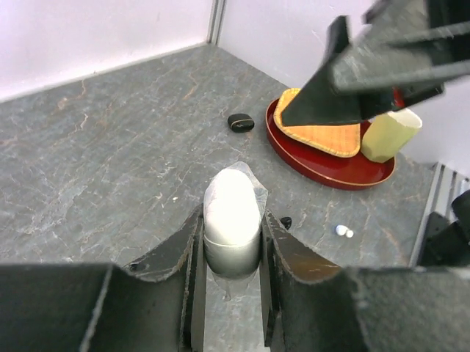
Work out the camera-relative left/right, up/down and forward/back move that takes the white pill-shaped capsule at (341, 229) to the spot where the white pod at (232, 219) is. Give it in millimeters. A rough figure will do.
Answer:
173 millimeters left / 70 millimeters up / 361 millimeters back
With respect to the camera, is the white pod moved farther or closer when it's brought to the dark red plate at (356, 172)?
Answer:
farther
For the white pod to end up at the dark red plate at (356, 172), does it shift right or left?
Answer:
right
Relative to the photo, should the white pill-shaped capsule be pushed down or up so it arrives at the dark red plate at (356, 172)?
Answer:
up
